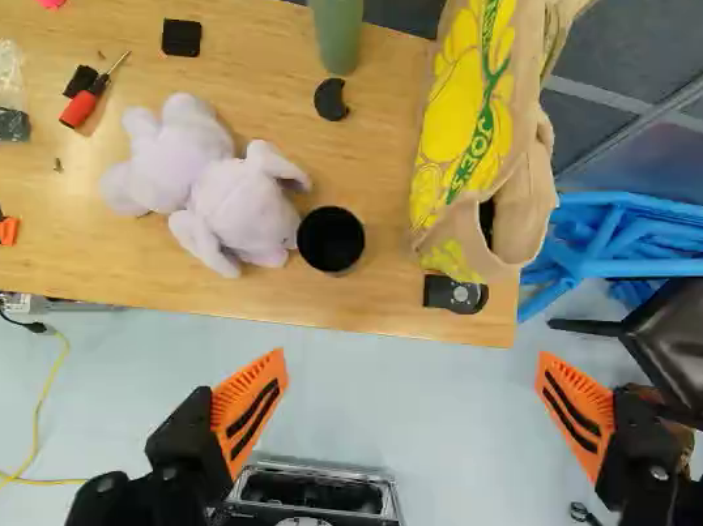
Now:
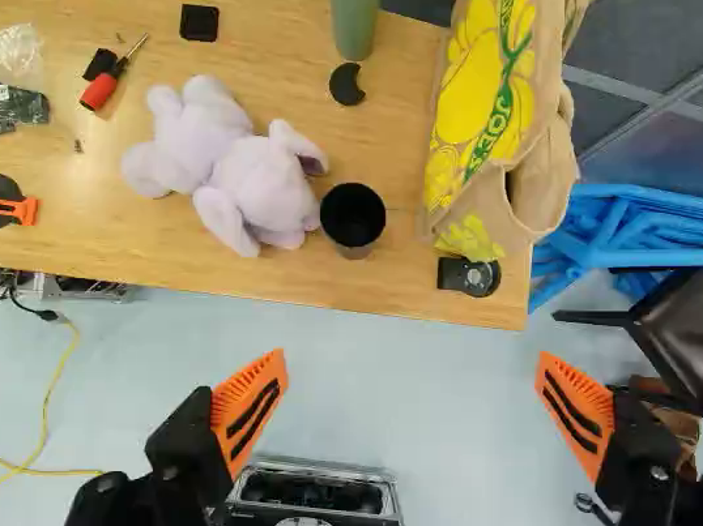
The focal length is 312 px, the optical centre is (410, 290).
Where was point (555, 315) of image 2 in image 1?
[550, 323]
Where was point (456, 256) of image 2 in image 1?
[442, 274]
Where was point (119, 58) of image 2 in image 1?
[100, 74]
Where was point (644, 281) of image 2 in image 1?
[640, 289]
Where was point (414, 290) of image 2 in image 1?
[401, 307]
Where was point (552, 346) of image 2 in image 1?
[550, 349]
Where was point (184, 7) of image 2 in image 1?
[166, 22]
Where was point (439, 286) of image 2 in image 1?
[426, 303]
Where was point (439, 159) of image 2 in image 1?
[424, 177]
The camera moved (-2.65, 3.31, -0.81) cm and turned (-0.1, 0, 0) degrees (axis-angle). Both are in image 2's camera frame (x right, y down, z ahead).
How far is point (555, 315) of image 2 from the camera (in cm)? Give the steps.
Same point in image 1: (550, 323)
Lens distortion: small
With the camera's turn undone = (550, 323) rotated by (0.1, 0, 0) degrees = (550, 322)
Shift in y = 322 - 315 = 7 px, too small to triangulate
Depth by eye ~ 139.8 cm
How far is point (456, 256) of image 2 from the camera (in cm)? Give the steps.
Same point in image 1: (442, 274)
Lens distortion: small
With the camera's turn undone = (442, 274) rotated by (0.1, 0, 0) degrees = (442, 273)
Shift in y = 273 - 256 = 17 px
Pixels from centre = 273 - 290 = -17 px
Depth = (focal length * move down - pixels from centre * move ahead) / shift = (312 * 3.31 - (-17) * (-0.81)) / 17 = (1032.72 - 13.77) / 17 = 1018.95 / 17 = 59.9 cm
